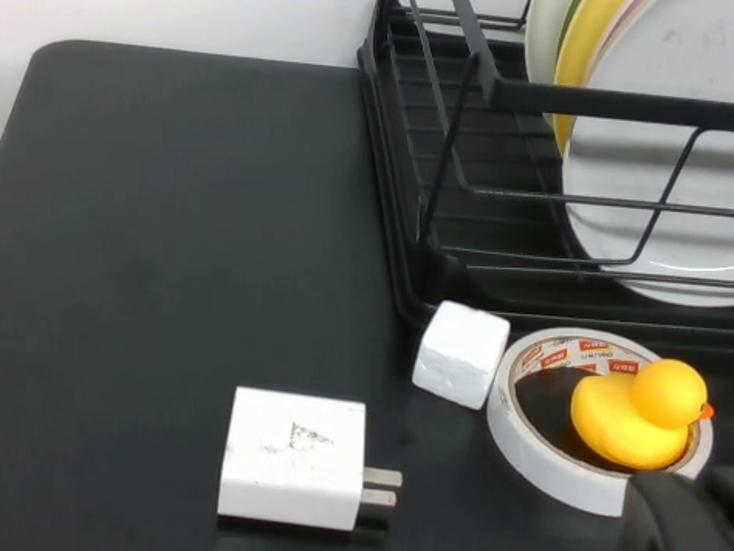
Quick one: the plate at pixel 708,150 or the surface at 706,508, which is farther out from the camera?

plate at pixel 708,150

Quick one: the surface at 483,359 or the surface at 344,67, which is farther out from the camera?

surface at 344,67

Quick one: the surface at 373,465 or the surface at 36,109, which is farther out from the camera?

surface at 36,109

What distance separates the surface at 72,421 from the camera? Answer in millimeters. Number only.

386

